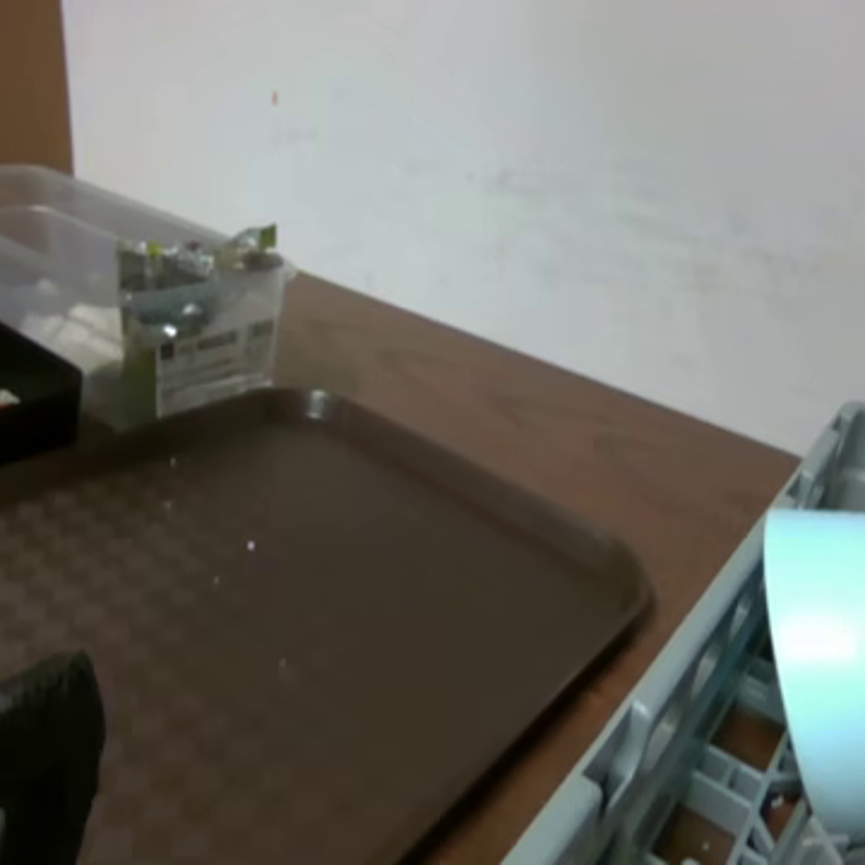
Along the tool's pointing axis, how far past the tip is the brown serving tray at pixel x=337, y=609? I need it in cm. 23.0
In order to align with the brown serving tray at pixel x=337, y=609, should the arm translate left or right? left
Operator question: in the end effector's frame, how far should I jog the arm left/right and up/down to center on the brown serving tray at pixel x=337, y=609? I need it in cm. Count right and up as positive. -8.3, -16.2
